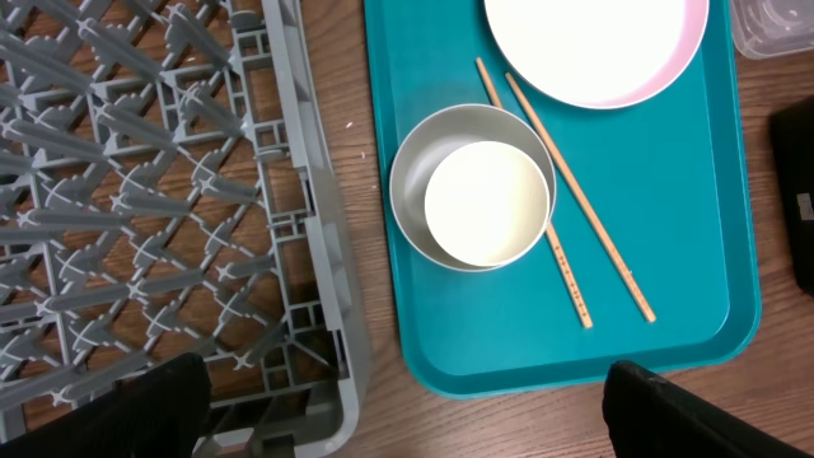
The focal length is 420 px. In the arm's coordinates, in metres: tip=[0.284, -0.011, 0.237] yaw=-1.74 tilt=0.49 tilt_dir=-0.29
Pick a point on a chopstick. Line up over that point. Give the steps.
Chopstick: pixel (557, 249)
Where the gripper would land: (387, 279)
Gap right in the picture ≈ 0.141 m
Gap up in the picture ≈ 0.025 m
Picture right, in the arm's axes = (cos(yaw), sin(yaw)) = (cos(-1.74), sin(-1.74)) = (-0.168, -0.986)
Picture up, in the arm's axes = (-sin(yaw), cos(yaw)) = (0.986, -0.168)
Move = gap right × picture right + gap up × picture up = 0.141 × (-0.168, -0.986) + 0.025 × (0.986, -0.168) = (0.001, -0.143) m
Goal = tip + move = (0.284, -0.011) + (0.001, -0.143) = (0.285, -0.154) m
Length of the move = √(0.001² + (-0.143)²) = 0.143 m
Lined up to begin with (within 0.02 m)? 0.143 ≥ 0.02, so no
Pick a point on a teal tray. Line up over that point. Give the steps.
Teal tray: pixel (496, 339)
Where the gripper would land: (387, 279)
Gap right in the picture ≈ 0.090 m
Gap up in the picture ≈ -0.048 m
Picture right, in the arm's axes = (cos(yaw), sin(yaw)) = (cos(-1.74), sin(-1.74)) = (-0.168, -0.986)
Picture up, in the arm's axes = (-sin(yaw), cos(yaw)) = (0.986, -0.168)
Move = gap right × picture right + gap up × picture up = 0.090 × (-0.168, -0.986) + (-0.048) × (0.986, -0.168) = (-0.062, -0.081) m
Goal = tip + move = (0.284, -0.011) + (-0.062, -0.081) = (0.222, -0.092) m
Length of the move = √((-0.062)² + (-0.081)²) = 0.102 m
Lined up to begin with (within 0.02 m)? 0.102 ≥ 0.02, so no
